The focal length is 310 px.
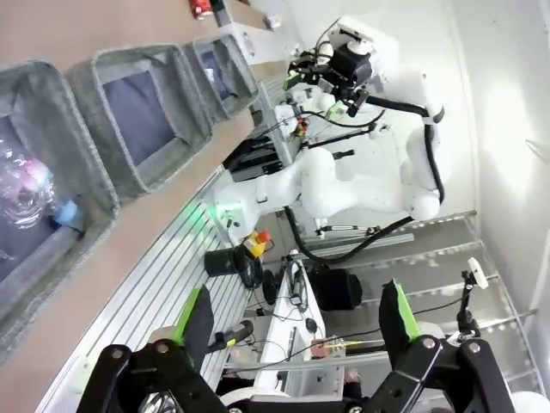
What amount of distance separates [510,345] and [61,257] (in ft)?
10.19

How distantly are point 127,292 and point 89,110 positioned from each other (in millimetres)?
397

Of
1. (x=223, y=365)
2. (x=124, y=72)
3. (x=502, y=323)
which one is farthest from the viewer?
(x=502, y=323)

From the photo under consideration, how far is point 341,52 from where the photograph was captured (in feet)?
1.67

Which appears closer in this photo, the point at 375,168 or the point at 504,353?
the point at 504,353

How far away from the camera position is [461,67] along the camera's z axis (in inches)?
109.77

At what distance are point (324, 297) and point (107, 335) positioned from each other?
230.3 cm

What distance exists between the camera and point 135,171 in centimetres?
38.5

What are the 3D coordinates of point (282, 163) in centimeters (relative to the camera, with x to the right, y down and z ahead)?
(3.0, -32.1, 204.9)

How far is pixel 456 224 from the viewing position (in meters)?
3.61

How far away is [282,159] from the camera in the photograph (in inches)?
80.16

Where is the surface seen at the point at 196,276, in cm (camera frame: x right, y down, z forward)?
(-22.8, 18.1, 84.0)

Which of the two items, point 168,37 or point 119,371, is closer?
point 119,371

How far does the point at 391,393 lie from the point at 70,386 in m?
0.55

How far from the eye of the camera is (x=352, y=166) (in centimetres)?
360.0

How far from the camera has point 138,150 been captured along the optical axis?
50.2 centimetres

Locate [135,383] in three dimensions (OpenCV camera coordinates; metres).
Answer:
(-0.048, 0.058, 0.087)

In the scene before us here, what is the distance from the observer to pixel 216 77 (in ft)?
2.80

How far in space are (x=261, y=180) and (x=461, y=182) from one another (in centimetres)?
340.6

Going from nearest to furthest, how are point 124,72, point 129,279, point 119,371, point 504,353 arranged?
point 119,371
point 124,72
point 129,279
point 504,353

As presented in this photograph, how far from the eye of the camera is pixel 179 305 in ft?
2.42

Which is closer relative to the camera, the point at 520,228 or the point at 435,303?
the point at 520,228

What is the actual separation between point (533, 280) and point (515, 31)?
2.14 m
